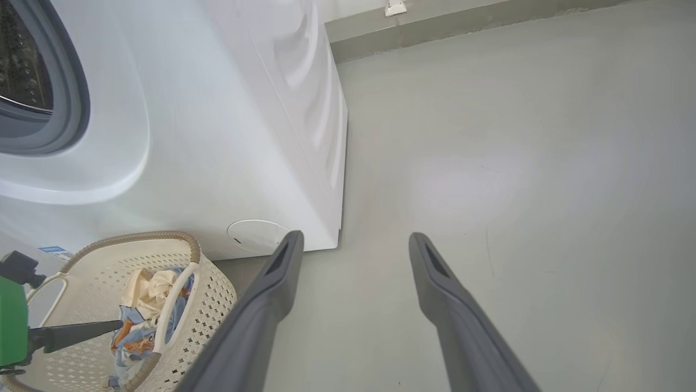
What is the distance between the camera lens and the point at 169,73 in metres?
0.211

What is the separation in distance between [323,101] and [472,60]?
0.516 meters

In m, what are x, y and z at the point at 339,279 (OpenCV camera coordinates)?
(-0.011, 0.131, 0.421)

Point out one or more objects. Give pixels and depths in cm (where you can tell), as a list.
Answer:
- washing machine [217,135]: 25.9 cm
- white socket [396,7]

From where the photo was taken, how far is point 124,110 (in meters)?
0.258

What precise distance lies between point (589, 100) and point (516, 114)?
5.45 inches

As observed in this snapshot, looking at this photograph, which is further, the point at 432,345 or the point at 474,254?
the point at 474,254

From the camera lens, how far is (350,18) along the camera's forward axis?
0.939 metres

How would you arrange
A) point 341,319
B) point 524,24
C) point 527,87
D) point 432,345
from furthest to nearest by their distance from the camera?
point 524,24 → point 527,87 → point 341,319 → point 432,345

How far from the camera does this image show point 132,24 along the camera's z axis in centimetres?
18.3

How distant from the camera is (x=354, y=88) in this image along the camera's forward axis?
790 mm

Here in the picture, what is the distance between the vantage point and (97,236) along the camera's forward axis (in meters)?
0.432

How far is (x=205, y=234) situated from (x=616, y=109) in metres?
0.765

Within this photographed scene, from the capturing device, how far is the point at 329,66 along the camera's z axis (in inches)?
20.99

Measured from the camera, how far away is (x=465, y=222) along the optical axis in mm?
425

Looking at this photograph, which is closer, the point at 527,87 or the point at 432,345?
the point at 432,345

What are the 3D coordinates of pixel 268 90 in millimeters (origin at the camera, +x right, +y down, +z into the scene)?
(-75, -102, 260)

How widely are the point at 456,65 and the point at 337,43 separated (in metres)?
0.373
